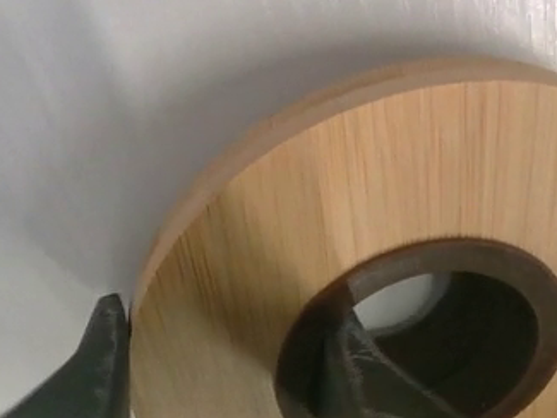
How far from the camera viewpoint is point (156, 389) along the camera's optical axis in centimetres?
12.1

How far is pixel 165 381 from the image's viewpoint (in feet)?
0.419

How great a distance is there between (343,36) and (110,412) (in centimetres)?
7.7

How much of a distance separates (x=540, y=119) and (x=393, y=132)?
0.025m

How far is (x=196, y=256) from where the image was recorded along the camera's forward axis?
0.117 m

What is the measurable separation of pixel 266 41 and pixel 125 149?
1.37 inches

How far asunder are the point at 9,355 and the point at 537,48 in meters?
0.135

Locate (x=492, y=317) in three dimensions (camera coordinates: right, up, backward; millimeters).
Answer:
(47, -24, -150)

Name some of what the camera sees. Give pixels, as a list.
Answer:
- wooden ring [434, 262]

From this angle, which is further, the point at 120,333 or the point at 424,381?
the point at 424,381

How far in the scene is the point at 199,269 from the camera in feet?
0.389

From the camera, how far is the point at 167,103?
12.7 centimetres

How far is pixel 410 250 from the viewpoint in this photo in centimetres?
12.2

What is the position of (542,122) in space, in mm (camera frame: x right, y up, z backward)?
(44, 14, -114)

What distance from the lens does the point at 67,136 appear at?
0.423 ft

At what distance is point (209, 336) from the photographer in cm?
12.5

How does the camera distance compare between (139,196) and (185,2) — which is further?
(139,196)

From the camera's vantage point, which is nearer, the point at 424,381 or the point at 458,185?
the point at 458,185
